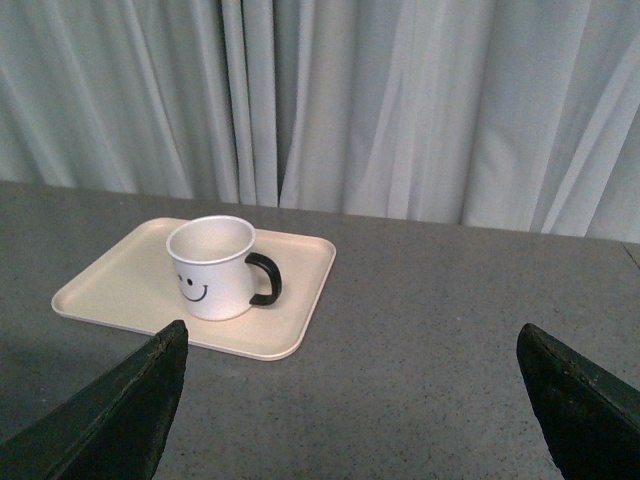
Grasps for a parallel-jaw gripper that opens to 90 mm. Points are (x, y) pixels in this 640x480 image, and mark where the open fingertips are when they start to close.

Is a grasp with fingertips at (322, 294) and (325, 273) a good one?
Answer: No

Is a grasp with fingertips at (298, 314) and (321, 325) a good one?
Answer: No

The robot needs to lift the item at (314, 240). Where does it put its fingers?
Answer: [[309, 292], [330, 295]]

